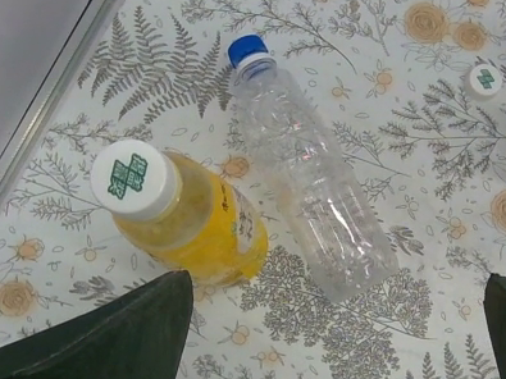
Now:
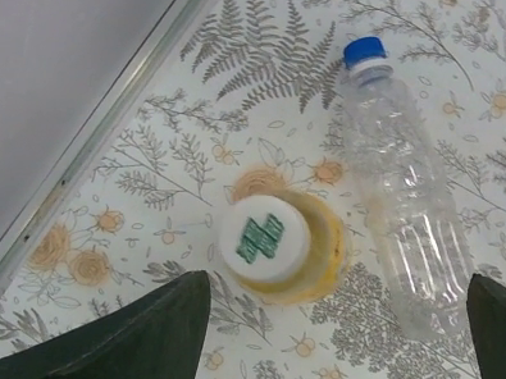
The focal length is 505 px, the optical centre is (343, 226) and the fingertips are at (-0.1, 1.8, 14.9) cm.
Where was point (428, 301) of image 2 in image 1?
[348, 269]
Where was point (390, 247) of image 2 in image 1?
[304, 226]
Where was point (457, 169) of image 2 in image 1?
[355, 145]
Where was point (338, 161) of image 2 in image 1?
[243, 156]
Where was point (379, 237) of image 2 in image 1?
[293, 219]
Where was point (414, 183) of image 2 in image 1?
[315, 163]
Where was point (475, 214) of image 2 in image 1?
[378, 182]
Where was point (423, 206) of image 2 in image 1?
[327, 183]
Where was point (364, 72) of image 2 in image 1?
[248, 67]
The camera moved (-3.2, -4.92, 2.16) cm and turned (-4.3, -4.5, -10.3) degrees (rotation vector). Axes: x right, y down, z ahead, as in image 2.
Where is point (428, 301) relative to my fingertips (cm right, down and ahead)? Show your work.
Same point in image 1: (348, 269)
Lens distortion: small
Without the rotation = (348, 269) rotated by (4.3, 4.5, 10.3) degrees = (383, 235)
Shift in y = 235 − 301 = -66 px
Pixels from centre = 235 − 226 = 9 px
Depth = (focal length × move down − pixels from centre × move ahead) / shift = (505 × (-4.92) − 9 × 2.16) / (-66) = (-2484.6 − 19.44) / (-66) = -2504.04 / (-66) = 37.9 cm
Right of the camera = (x − centre x) × depth / focal length = (428 − 343) × 37.9 / 505 = 6.4 cm
Down from the camera = (y − centre y) × depth / focal length = (301 − 226) × 37.9 / 505 = 5.6 cm
Offset = (right, down, depth) − fingertips = (6.4, 5.6, 37.9) − (-0.1, 1.8, 14.9) = (6.5, 3.8, 23.0) cm
Between the fingers? no
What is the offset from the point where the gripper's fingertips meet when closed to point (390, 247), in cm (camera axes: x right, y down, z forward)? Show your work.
Same point in image 1: (304, 226)
Lens distortion: small
Without the rotation = (304, 226) rotated by (4.3, 4.5, 10.3) degrees = (348, 185)
Shift in y = 185 − 247 = -62 px
Pixels from centre = 185 − 226 = -41 px
Depth = (focal length × move down − pixels from centre × move ahead) / shift = (505 × (-4.92) − (-41) × 2.16) / (-62) = (-2484.6 − (-88.56)) / (-62) = -2396.04 / (-62) = 38.6 cm
Right of the camera = (x − centre x) × depth / focal length = (390 − 343) × 38.6 / 505 = 3.6 cm
Down from the camera = (y − centre y) × depth / focal length = (247 − 226) × 38.6 / 505 = 1.6 cm
Offset = (right, down, depth) − fingertips = (3.6, 1.6, 38.6) − (-0.1, 1.8, 14.9) = (3.7, -0.2, 23.7) cm
Between the fingers? no
